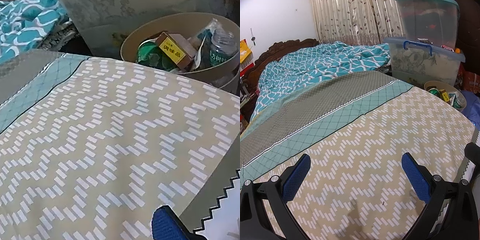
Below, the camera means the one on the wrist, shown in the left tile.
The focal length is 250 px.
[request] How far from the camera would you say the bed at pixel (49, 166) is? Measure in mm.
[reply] 252 mm.
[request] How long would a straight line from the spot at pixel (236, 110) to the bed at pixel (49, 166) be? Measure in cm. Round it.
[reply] 20 cm.
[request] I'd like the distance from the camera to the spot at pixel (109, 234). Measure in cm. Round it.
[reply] 17 cm.
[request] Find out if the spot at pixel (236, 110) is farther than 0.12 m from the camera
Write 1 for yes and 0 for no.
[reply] 1
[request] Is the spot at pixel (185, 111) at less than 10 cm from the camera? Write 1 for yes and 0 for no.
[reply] 0
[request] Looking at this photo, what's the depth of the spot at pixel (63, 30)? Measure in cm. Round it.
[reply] 71 cm.
